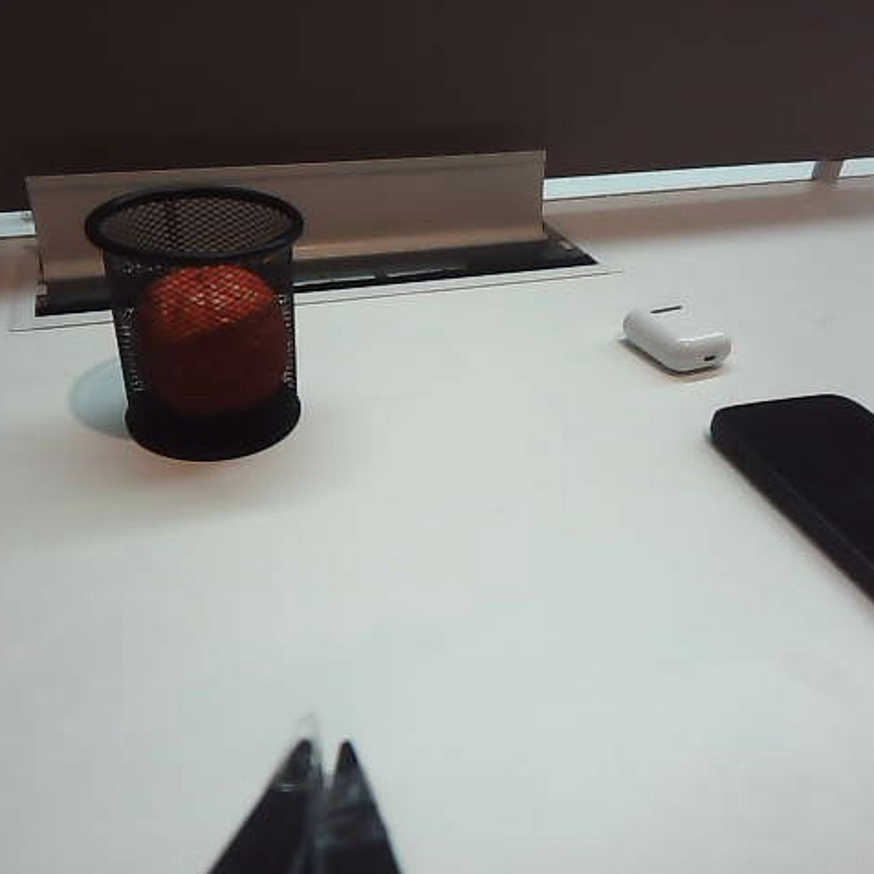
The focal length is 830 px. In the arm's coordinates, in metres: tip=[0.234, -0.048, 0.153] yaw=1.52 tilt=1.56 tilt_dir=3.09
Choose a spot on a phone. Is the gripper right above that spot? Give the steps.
Phone: at (863, 515)
Where the gripper would land: below the image
Offset right in the image ≈ 0.192 m
Offset up in the image ≈ 0.217 m
Image right, in the arm's axes = (cos(yaw), sin(yaw)) = (cos(1.52), sin(1.52)) = (0.051, 0.999)
Image up, in the arm's axes = (-sin(yaw), cos(yaw)) = (-0.999, 0.051)
Move = offset right · image right + offset up · image up = 0.192 · (0.051, 0.999) + 0.217 · (-0.999, 0.051) = (-0.207, 0.203) m
Target = tip + move = (0.234, -0.048) + (-0.207, 0.203) = (0.027, 0.155) m
Distance to move = √((-0.207)² + 0.203²) = 0.290 m
Lined up (within 0.02 m)? 0.290 ≥ 0.02, so no
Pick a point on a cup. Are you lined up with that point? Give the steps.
Cup: at (198, 321)
Where the gripper would land: below the image
Offset right in the image ≈ -0.078 m
Offset up in the image ≈ 0.262 m
Image right, in the arm's axes = (cos(yaw), sin(yaw)) = (cos(1.52), sin(1.52)) = (0.051, 0.999)
Image up, in the arm's axes = (-sin(yaw), cos(yaw)) = (-0.999, 0.051)
Move = offset right · image right + offset up · image up = -0.078 · (0.051, 0.999) + 0.262 · (-0.999, 0.051) = (-0.266, -0.065) m
Target = tip + move = (0.234, -0.048) + (-0.266, -0.065) = (-0.032, -0.113) m
Distance to move = √((-0.266)² + (-0.065)²) = 0.274 m
Lined up (within 0.02 m)? 0.274 ≥ 0.02, so no
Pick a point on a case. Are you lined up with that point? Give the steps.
Case: at (678, 338)
Where the gripper would land: below the image
Offset right in the image ≈ 0.155 m
Offset up in the image ≈ 0.358 m
Image right, in the arm's axes = (cos(yaw), sin(yaw)) = (cos(1.52), sin(1.52)) = (0.051, 0.999)
Image up, in the arm's axes = (-sin(yaw), cos(yaw)) = (-0.999, 0.051)
Move = offset right · image right + offset up · image up = 0.155 · (0.051, 0.999) + 0.358 · (-0.999, 0.051) = (-0.350, 0.173) m
Target = tip + move = (0.234, -0.048) + (-0.350, 0.173) = (-0.116, 0.125) m
Distance to move = √((-0.350)² + 0.173²) = 0.390 m
Lined up (within 0.02 m)? 0.390 ≥ 0.02, so no
